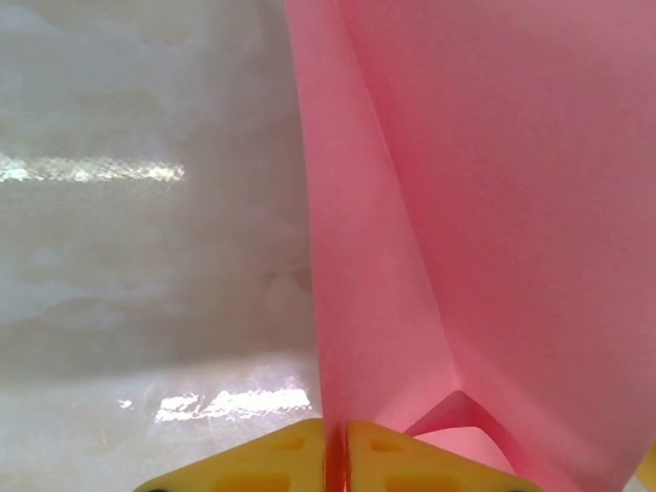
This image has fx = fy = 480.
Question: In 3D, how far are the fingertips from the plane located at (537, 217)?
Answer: 0.072 m

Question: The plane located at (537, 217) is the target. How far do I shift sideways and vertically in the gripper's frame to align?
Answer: right 0.049 m / up 0.032 m

